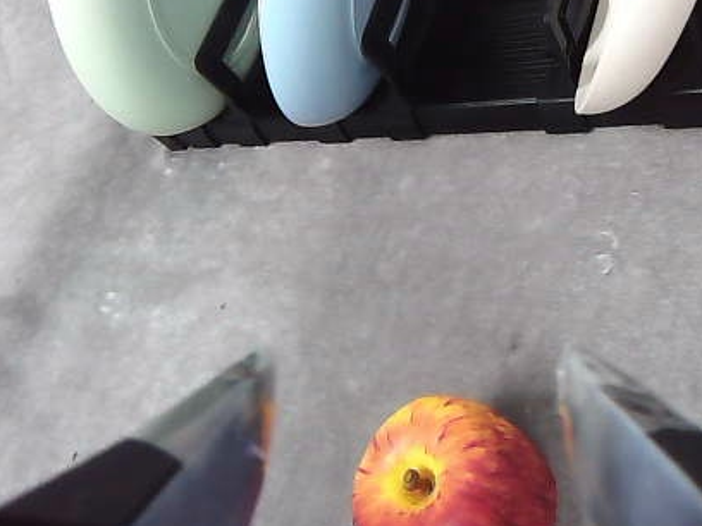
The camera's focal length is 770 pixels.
> Camera frame question: should the TCP go up or down to point at the apple at (455, 490)?
A: down
B: up
A
> Is the apple at (455, 490) further left than the gripper is?
A: Yes
B: No
B
> What's the z-distance of the apple at (455, 490) from the camera?
A: 26.2cm
B: 53.3cm
A
